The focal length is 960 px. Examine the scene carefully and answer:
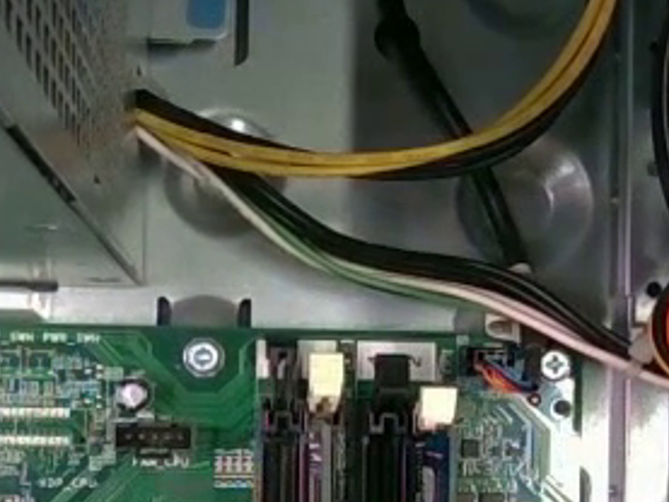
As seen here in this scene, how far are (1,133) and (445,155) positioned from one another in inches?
4.12

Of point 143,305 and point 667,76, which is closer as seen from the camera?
point 667,76

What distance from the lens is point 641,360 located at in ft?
0.624

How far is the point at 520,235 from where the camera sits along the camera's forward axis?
0.706 feet

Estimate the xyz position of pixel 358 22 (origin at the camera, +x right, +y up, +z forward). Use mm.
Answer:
(5, 49, 218)

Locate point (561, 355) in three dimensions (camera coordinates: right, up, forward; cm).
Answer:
(4.7, -2.2, 20.0)

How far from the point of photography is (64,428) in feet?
0.619

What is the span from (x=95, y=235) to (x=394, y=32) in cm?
10.3

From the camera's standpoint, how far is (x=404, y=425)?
0.598 feet

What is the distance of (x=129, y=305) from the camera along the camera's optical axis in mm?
202

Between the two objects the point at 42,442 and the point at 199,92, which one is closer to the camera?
the point at 42,442

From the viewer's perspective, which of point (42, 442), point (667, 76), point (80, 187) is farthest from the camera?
point (42, 442)

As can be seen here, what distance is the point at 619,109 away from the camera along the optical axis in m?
0.220

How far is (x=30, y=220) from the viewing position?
0.125 m

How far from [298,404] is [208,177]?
4.8 centimetres

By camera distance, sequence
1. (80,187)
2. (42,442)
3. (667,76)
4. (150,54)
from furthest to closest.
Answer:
(150,54) > (42,442) > (667,76) > (80,187)

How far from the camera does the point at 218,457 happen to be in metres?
0.191

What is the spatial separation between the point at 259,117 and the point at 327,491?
0.271 feet

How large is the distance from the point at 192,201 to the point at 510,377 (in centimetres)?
7.7

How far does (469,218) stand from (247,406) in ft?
0.211

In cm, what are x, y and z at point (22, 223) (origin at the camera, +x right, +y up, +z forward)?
(-4.2, 0.4, 12.7)

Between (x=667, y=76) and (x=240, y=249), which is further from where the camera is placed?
(x=240, y=249)

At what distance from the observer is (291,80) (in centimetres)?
21.5
